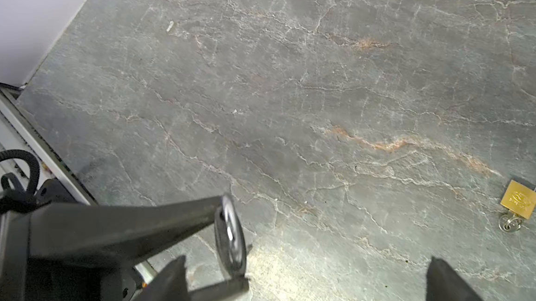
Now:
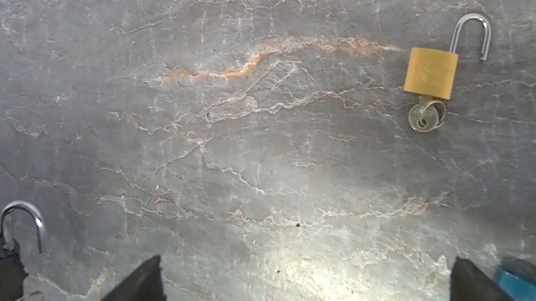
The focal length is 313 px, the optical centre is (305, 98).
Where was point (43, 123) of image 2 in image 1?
[218, 124]
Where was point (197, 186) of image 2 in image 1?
[337, 212]
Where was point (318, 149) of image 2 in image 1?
[431, 218]
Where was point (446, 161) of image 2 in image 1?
[514, 254]
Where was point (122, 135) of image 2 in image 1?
[284, 157]
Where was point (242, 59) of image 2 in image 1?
[389, 140]
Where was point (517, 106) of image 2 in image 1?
out of view
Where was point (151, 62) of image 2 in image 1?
[319, 114]
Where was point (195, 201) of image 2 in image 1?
[333, 221]
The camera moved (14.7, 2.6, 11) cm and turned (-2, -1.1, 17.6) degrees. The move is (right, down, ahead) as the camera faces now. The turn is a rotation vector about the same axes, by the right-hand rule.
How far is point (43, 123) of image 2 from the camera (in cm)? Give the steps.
Same point in image 1: (218, 124)
Lens distortion: small
Corrected for the turn = (218, 124) rotated by (2, 1.1, -17.6) degrees = (235, 137)
Shift in x = 235 - 43 = 192 px
Pixels from centre = 235 - 305 = -70 px
Depth = (focal length * move right - pixels from centre * move ahead) / shift = (313 * 14.7 - (-70) * 11) / 192 = (4601.1 - (-770)) / 192 = 5371.1 / 192 = 28.0 cm
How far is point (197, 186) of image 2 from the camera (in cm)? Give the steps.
Same point in image 1: (337, 212)
Lens distortion: small, but non-square pixels can throw off triangulation
Estimated depth: about 22.2 cm
